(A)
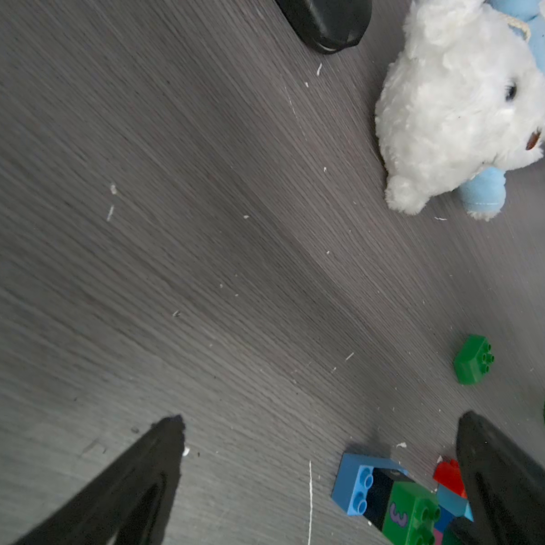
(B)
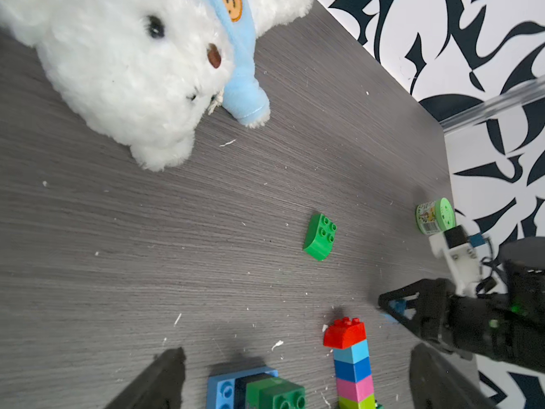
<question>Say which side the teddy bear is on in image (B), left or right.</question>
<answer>left</answer>
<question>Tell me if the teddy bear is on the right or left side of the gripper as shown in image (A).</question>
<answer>right</answer>
